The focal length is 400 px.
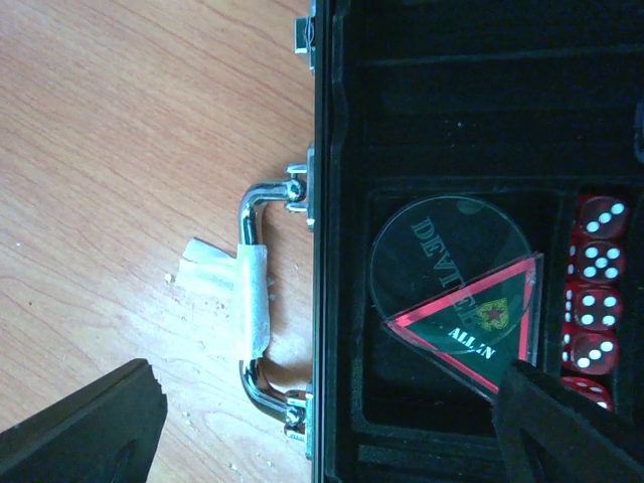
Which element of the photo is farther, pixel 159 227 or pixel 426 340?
pixel 159 227

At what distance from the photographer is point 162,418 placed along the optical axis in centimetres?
9.5

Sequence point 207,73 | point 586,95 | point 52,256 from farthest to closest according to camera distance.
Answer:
point 52,256
point 207,73
point 586,95

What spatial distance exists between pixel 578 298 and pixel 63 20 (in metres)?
0.268

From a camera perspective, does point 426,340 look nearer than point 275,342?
Yes

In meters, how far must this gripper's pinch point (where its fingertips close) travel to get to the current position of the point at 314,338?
0.056

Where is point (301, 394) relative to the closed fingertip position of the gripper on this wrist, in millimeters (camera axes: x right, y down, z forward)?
(-10, 31, 69)

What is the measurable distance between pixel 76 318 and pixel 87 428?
17.3cm

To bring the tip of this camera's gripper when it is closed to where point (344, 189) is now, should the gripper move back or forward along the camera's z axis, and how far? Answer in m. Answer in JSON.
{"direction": "forward", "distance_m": 0.044}

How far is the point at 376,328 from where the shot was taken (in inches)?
6.57

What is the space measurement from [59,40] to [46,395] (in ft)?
0.633

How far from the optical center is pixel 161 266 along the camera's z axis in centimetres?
19.9

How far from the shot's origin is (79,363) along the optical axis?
0.701 ft

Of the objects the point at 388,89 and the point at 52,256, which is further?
the point at 52,256

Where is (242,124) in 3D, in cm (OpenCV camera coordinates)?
(-3.8, -5.5, 18.4)

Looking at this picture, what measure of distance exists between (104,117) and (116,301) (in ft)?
0.312

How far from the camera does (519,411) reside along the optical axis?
8.0 centimetres

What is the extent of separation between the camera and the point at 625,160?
140mm

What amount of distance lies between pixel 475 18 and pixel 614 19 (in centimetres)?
4.9

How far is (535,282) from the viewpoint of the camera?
0.486 feet

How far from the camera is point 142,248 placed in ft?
0.657

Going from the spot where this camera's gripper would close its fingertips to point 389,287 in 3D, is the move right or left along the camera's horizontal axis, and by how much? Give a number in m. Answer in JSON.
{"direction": "right", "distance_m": 0.026}

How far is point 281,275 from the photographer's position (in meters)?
0.186

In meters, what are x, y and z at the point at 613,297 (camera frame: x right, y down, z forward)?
(0.103, 0.020, 0.138)

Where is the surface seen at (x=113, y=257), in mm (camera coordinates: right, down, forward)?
(-109, 8, 204)

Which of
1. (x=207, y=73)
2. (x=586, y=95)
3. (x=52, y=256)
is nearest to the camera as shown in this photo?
(x=586, y=95)

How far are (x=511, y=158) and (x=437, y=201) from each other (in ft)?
0.103
